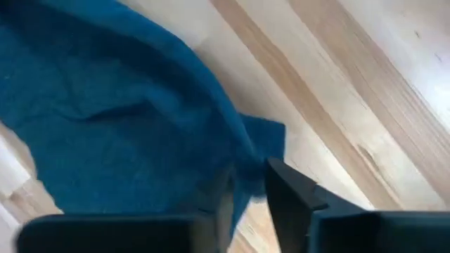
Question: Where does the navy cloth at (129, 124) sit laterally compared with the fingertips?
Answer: left: 0.088 m

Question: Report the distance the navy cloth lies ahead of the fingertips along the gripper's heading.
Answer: 0.073 m

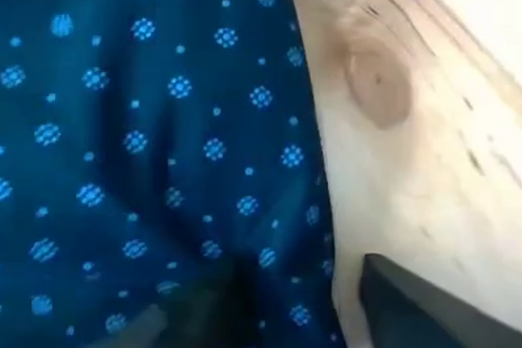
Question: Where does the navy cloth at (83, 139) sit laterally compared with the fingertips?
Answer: left: 0.055 m

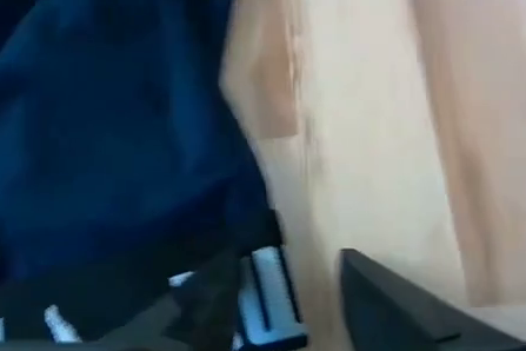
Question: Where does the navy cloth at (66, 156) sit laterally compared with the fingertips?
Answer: left: 0.073 m

